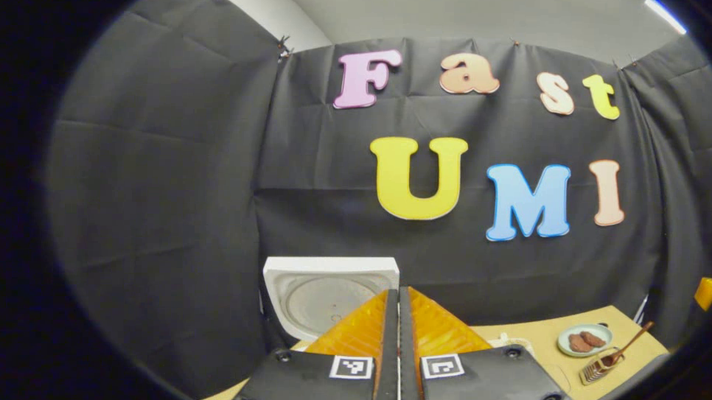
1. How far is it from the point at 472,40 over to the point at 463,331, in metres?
Best guess: 1.270 metres.
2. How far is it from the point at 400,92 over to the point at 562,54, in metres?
Best guess: 0.939 metres.
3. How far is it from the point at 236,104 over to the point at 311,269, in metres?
Best guess: 0.879 metres.
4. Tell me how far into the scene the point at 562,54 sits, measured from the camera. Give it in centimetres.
Estimated at 60.9 centimetres.
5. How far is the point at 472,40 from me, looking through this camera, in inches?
Its depth is about 30.7 inches.
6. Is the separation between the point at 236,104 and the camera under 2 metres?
yes
